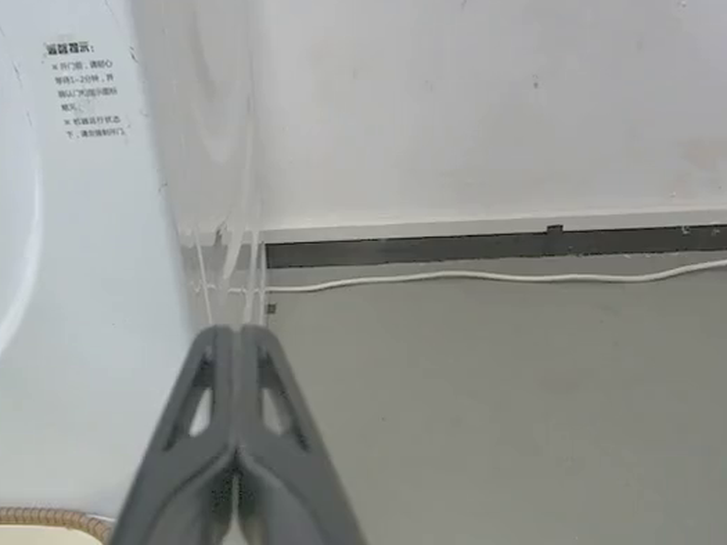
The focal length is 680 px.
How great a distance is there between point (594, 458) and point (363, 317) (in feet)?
1.035

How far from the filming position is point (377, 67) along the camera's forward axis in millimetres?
841

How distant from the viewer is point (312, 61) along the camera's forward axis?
0.828 m

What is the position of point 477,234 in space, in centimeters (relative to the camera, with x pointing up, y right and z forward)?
(5.1, 14.6, 96.2)

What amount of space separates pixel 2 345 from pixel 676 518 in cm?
61.5

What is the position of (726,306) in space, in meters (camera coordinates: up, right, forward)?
(-0.043, 0.437, 0.933)

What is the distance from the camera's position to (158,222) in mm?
345

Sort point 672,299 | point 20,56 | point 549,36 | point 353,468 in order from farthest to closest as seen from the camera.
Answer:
point 672,299, point 549,36, point 353,468, point 20,56

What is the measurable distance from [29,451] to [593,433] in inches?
22.41

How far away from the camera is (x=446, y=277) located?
97.1 centimetres

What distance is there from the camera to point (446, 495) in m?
0.688

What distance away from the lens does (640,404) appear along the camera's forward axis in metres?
0.795

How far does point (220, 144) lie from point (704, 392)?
1.973 feet

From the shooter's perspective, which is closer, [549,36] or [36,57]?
[36,57]

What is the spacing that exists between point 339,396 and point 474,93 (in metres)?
0.400

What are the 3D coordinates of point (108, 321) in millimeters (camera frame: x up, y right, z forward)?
(-28, -149, 377)

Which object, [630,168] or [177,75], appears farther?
[630,168]

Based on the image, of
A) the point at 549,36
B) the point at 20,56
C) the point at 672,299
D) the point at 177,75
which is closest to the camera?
the point at 20,56

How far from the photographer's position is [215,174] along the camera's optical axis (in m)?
0.485

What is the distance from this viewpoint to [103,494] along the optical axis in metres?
0.467

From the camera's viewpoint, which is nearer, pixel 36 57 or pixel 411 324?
pixel 36 57

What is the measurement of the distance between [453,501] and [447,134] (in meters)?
0.450

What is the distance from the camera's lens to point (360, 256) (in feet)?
3.192
